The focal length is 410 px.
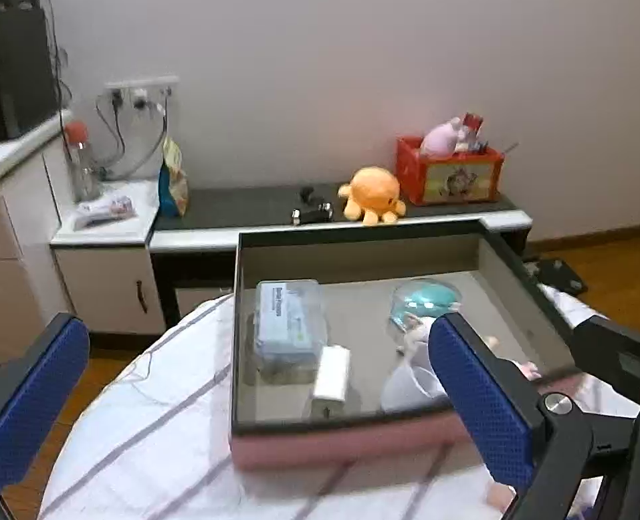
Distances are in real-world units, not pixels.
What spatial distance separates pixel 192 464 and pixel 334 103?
1214 millimetres

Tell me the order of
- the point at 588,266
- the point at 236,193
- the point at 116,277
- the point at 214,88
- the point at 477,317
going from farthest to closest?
the point at 588,266 > the point at 236,193 > the point at 214,88 > the point at 116,277 > the point at 477,317

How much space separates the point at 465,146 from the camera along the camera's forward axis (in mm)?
1316

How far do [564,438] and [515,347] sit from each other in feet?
1.091

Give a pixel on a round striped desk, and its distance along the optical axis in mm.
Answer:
[158, 480], 244 mm

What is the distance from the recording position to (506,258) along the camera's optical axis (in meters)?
0.405

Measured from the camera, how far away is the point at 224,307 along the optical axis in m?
0.414

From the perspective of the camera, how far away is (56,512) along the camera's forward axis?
0.203 metres

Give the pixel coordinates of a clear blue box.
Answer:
[289, 326]

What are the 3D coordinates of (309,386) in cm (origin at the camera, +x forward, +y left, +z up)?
(33.1, 0.6, -10.5)

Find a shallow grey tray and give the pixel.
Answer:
(499, 267)

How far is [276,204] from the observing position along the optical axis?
4.173 feet

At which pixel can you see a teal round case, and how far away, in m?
[426,301], 0.369 m

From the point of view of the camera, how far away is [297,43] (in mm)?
1146

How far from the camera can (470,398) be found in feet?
0.305

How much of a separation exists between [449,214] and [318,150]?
0.486 m

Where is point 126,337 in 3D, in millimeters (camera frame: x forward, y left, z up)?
(1229, 618, -273)

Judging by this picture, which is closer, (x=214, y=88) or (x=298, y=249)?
(x=298, y=249)

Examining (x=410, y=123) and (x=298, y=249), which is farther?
(x=410, y=123)

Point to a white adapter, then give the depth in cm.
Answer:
[330, 376], 29.2 cm

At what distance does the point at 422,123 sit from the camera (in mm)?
1361

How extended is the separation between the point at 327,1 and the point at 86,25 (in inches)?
30.52
